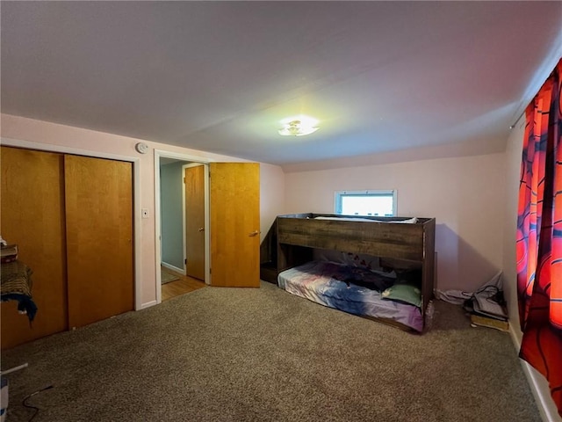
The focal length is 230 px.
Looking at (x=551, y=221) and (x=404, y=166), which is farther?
(x=404, y=166)

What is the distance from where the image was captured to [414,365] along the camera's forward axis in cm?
186

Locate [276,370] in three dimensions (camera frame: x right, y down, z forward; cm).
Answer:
(-4, 127, 181)

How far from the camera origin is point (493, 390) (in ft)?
5.24

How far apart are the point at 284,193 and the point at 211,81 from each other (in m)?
3.58

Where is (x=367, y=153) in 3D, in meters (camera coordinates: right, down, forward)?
(1.32, -0.88, 3.46)

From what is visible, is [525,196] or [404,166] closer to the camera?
[525,196]

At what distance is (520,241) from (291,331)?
2082 millimetres

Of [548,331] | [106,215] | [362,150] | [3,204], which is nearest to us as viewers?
[548,331]

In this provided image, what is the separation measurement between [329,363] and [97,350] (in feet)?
6.80

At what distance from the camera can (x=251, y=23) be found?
97 centimetres

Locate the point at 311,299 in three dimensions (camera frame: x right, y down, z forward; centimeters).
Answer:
(42, 121, 312)

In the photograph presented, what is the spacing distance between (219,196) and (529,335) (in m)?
3.38

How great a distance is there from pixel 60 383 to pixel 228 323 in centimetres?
133

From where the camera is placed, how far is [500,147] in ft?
8.86

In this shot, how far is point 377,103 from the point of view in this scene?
1.75 m

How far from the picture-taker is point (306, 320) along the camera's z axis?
2586 mm

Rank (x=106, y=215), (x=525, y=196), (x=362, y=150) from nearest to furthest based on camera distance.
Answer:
1. (x=525, y=196)
2. (x=106, y=215)
3. (x=362, y=150)

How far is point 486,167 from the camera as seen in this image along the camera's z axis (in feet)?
9.44

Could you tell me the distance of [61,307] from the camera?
7.75 ft

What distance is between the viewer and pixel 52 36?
3.43ft

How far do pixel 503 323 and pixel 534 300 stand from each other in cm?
166
